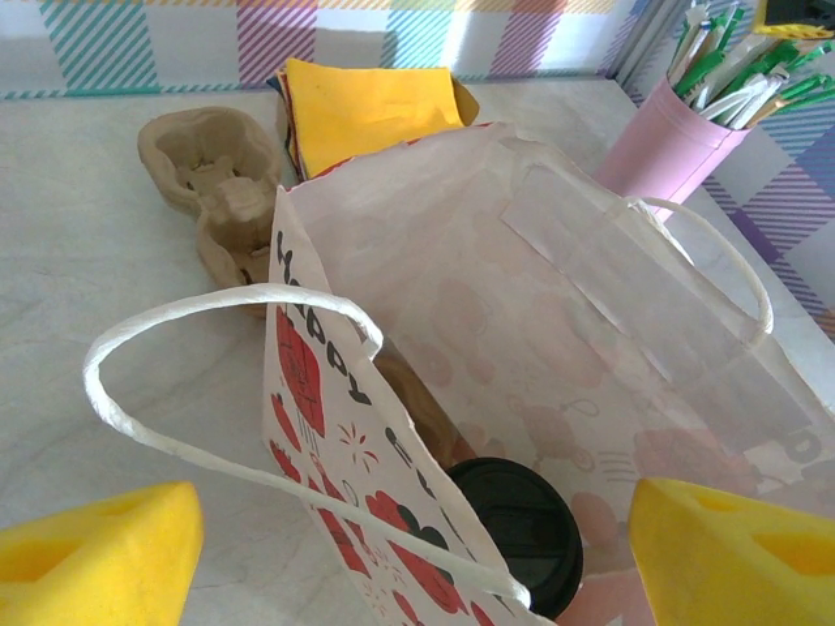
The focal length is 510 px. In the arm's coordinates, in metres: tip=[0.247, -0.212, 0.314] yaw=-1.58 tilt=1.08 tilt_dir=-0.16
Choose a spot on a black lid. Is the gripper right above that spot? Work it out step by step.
Black lid: at (529, 522)
Going straight down, the gripper lands at: (291, 623)
Gap right in the picture ≈ 0.109 m
Gap up in the picture ≈ 0.039 m
Picture right, in the arm's axes = (cos(yaw), sin(yaw)) = (cos(-1.58), sin(-1.58)) = (-0.009, -1.000)
Picture up, in the arm's axes = (-sin(yaw), cos(yaw)) = (1.000, -0.009)
Move = gap right · picture right + gap up · picture up = 0.109 · (-0.009, -1.000) + 0.039 · (1.000, -0.009) = (0.038, -0.109) m
New position = tip + move = (0.247, -0.212) + (0.038, -0.109) = (0.285, -0.321) m
Length of the move = √(0.038² + (-0.109)²) = 0.115 m
Lined up (within 0.02 m)? 0.115 ≥ 0.02, so no
